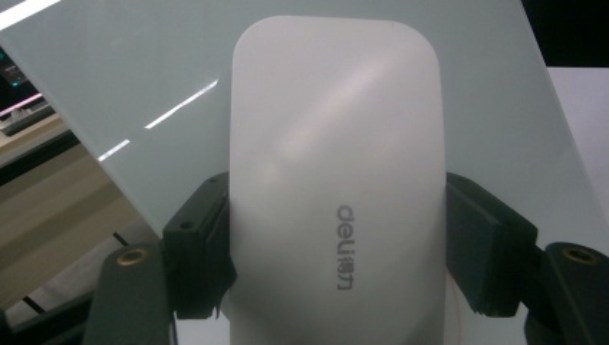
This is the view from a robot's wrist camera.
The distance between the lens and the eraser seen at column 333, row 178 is 3.4 inches.
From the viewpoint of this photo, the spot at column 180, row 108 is 3.8 inches away.
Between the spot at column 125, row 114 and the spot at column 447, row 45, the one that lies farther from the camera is the spot at column 447, row 45.
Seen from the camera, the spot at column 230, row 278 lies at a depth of 3.3 inches.
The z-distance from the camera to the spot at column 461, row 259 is 3.2 inches.
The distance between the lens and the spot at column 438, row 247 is 3.5 inches.
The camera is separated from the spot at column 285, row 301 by 3.3 inches.
